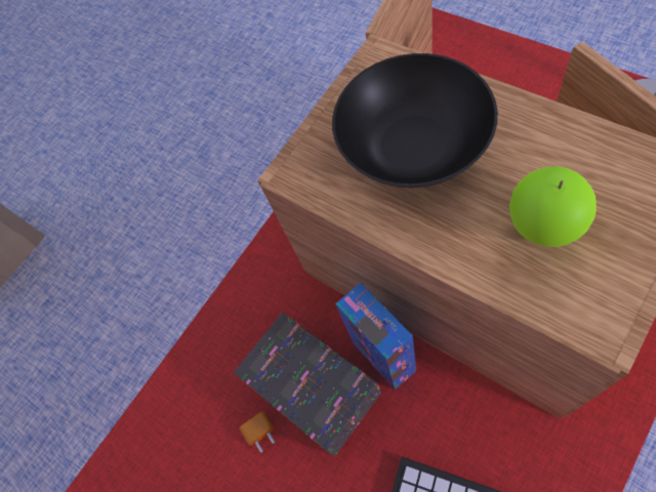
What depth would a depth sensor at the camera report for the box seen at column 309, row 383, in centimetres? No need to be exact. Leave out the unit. 70
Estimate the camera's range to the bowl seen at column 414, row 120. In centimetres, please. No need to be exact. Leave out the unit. 61
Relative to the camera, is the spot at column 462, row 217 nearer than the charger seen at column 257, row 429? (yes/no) Yes.
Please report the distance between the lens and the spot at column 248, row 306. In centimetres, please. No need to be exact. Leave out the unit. 84
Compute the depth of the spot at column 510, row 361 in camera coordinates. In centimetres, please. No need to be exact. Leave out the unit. 62
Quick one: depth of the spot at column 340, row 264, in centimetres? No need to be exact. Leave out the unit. 69
